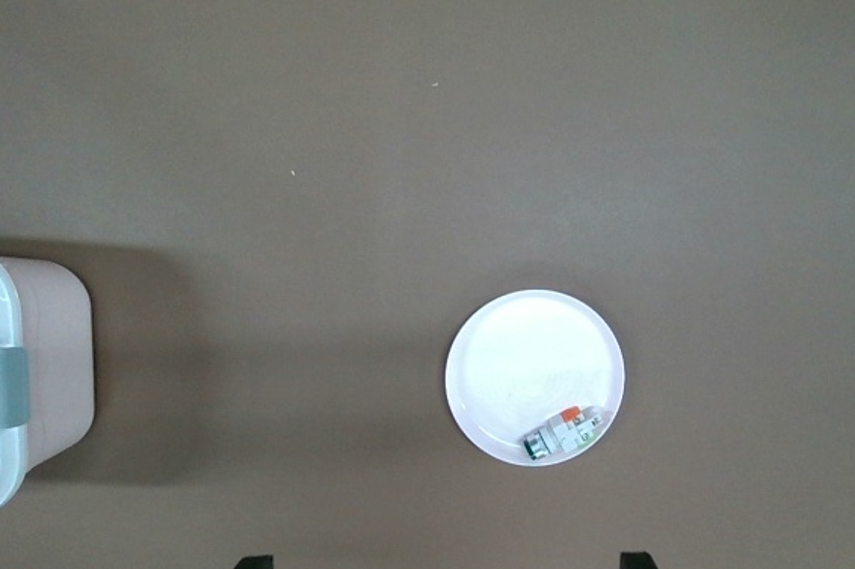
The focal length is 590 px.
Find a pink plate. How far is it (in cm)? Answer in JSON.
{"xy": [514, 366], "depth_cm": 61.6}
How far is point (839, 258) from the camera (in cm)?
60.2
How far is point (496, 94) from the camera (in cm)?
57.8
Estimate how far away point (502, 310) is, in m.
0.60
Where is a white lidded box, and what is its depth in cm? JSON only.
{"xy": [41, 375], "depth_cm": 50.7}
